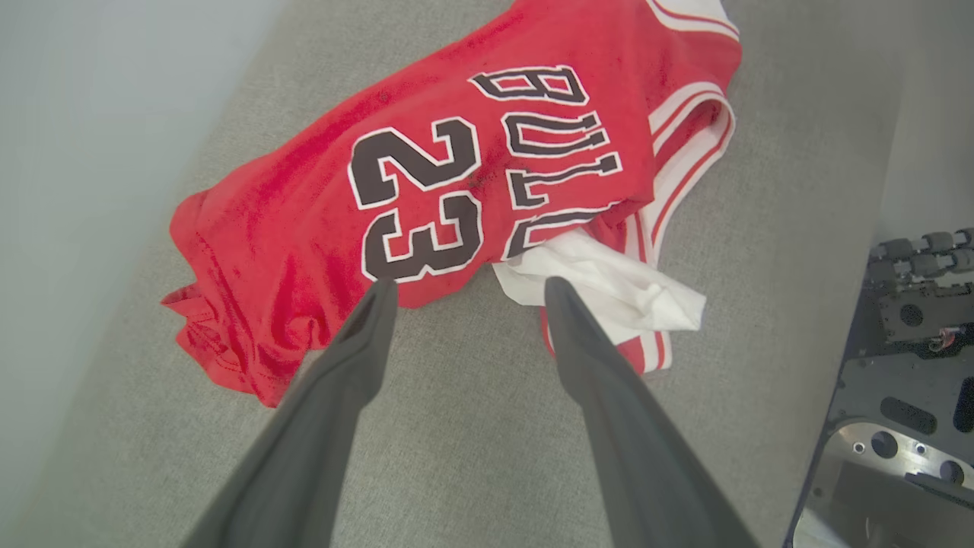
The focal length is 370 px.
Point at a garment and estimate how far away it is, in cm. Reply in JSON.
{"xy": [498, 145], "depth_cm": 20.8}
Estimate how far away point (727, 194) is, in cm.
23.3
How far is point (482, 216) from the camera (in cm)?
20.6
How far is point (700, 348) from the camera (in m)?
0.219
